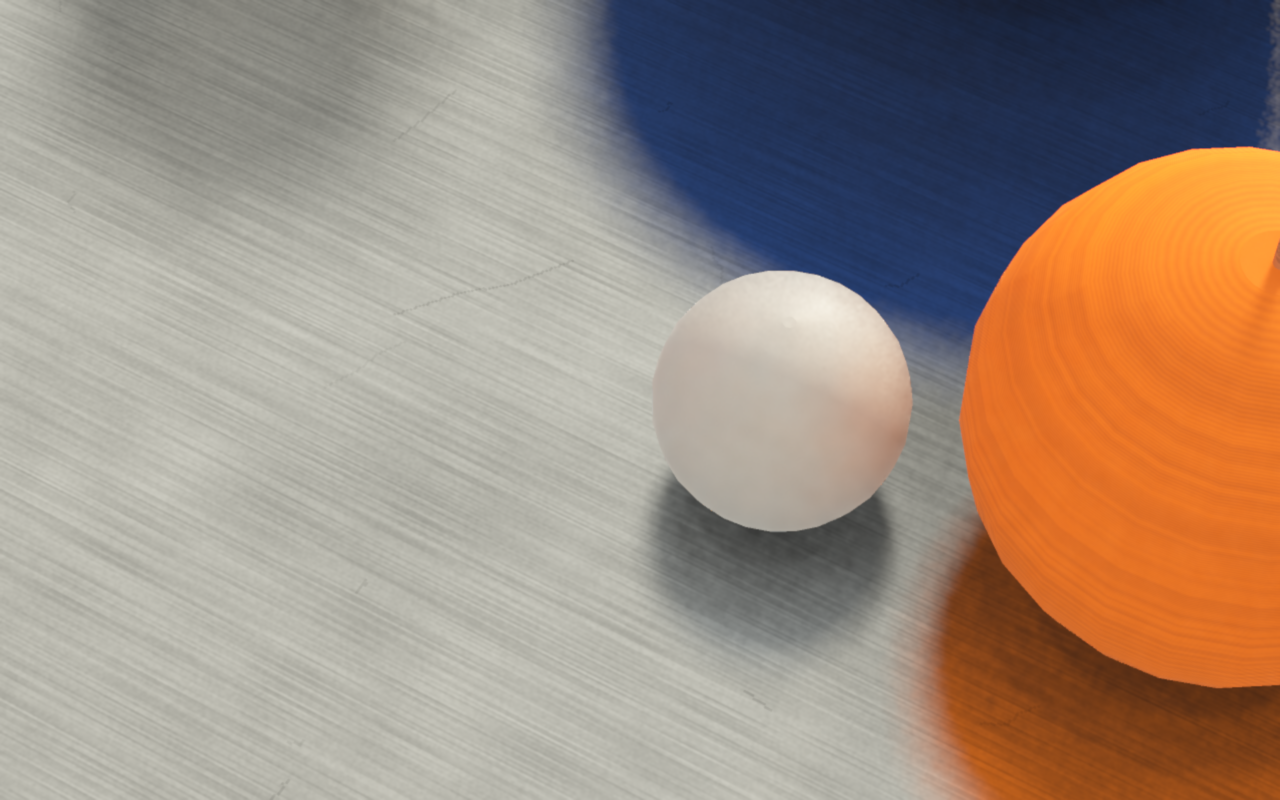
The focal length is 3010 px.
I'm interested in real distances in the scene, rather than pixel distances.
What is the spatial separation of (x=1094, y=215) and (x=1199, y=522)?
49 mm

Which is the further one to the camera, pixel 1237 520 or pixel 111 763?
pixel 111 763

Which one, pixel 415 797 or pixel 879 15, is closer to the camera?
pixel 415 797

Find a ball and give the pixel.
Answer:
(781, 400)

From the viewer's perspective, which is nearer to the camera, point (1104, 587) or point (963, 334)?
point (1104, 587)

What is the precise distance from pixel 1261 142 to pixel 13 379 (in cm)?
21.5

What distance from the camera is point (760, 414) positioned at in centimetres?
44.0

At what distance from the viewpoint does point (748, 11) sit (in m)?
0.534

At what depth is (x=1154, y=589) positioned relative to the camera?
1.353 ft

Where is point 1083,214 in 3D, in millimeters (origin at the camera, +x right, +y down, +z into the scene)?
(63, -26, 428)

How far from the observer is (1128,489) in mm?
407

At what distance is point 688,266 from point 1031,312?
0.092 m

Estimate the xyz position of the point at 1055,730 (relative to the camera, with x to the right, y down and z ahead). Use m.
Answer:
(0.062, 0.049, 0.450)

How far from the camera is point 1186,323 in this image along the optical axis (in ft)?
1.333

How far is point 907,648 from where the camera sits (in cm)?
45.8

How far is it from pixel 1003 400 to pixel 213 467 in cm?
13.0

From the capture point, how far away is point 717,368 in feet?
1.455

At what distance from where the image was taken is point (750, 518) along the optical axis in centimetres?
45.3
